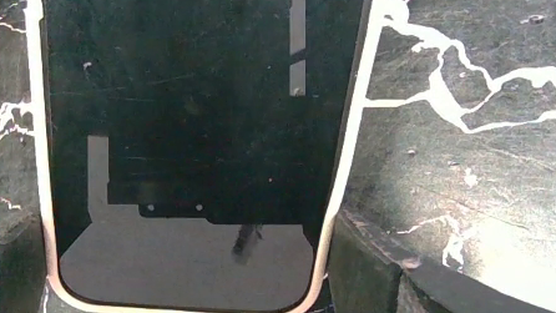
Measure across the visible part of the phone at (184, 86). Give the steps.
Physical size ≈ 7.5 cm
Edge pixels: (31, 86), (352, 86)
Apparent size = 352 − 31 = 321 px
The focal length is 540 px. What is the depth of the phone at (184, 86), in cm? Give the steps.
Depth = focal length × physical size / apparent size = 540 × 7.5 / 321 = 12.6 cm
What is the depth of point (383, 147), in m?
0.16
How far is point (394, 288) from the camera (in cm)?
9.5
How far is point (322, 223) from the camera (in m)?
0.14
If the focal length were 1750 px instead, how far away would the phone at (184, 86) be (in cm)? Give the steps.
Depth = focal length × physical size / apparent size = 1750 × 7.5 / 321 = 40.9 cm
